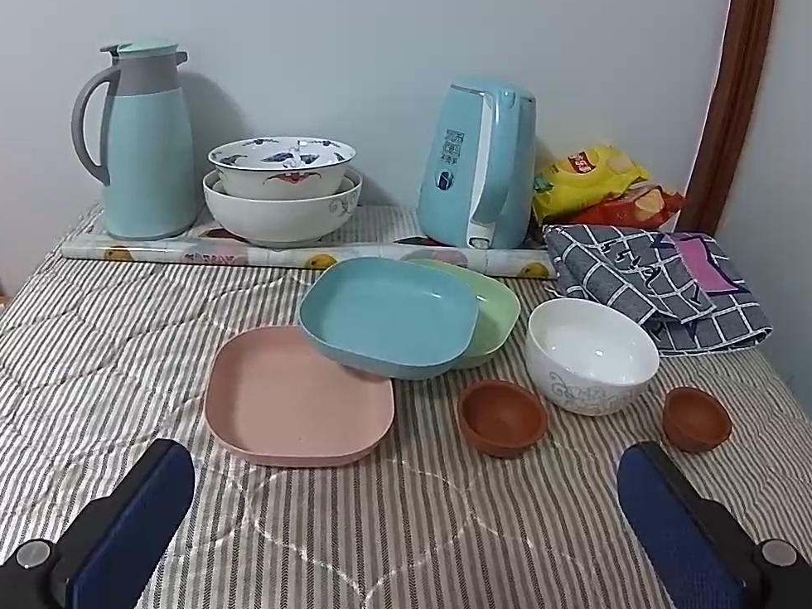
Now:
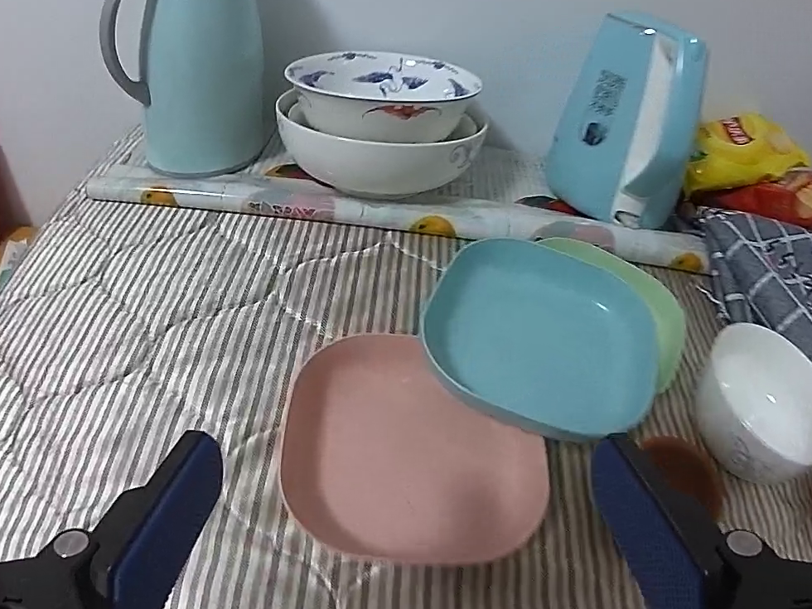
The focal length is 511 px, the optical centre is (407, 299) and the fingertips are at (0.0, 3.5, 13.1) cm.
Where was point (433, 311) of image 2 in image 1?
[308, 303]
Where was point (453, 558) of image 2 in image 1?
[327, 459]
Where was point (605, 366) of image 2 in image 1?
[437, 329]
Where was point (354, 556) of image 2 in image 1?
[257, 464]
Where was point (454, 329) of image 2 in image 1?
[326, 316]
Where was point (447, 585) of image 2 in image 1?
[325, 485]
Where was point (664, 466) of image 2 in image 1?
[495, 399]
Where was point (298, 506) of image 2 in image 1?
[218, 433]
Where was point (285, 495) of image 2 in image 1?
[210, 427]
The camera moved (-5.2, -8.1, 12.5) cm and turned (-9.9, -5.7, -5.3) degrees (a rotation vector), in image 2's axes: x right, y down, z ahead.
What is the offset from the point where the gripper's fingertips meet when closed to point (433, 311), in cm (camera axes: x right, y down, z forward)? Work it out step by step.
Same point in image 1: (308, 303)
Lens distortion: small
With the camera's turn undone = (308, 303) rotated by (9.9, 5.7, 5.3) degrees = (363, 208)
Parallax in y = 208 - 311 = -103 px
Pixels from centre = 208 - 299 = -91 px
Depth = (focal length * move down - pixels from centre * move ahead) / parallax = (511 * (-8.1) - (-91) * 12.5) / (-103) = (-4139.1 - (-1137.5)) / (-103) = -3001.6 / (-103) = 29.1 cm
Right of the camera = (x - centre x) * depth / focal length = (433 - 407) * 29.1 / 511 = 1.5 cm
Down from the camera = (y - centre y) * depth / focal length = (311 - 299) * 29.1 / 511 = 0.7 cm
From the fingertips = (right, down, depth) - fingertips = (1.5, 0.7, 29.1) - (0.0, 3.5, 13.1) = (1.5, -2.8, 16.0) cm
Between the fingers? no
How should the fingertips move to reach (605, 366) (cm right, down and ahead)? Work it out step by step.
Same point in image 1: (437, 329)
Lens distortion: small
With the camera's turn undone = (437, 329) rotated by (9.9, 5.7, 5.3) degrees = (490, 245)
Parallax in y = 245 - 366 = -121 px
Pixels from centre = 245 - 299 = -54 px
Depth = (focal length * move down - pixels from centre * move ahead) / parallax = (511 * (-8.1) - (-54) * 12.5) / (-121) = (-4139.1 - (-675)) / (-121) = -3464.1 / (-121) = 28.6 cm
Right of the camera ≈ 11.7 cm
Down from the camera ≈ 4.0 cm
From the fingertips = (right, down, depth) - fingertips = (11.7, 4.0, 28.6) - (0.0, 3.5, 13.1) = (11.7, 0.5, 15.5) cm
Between the fingers? no
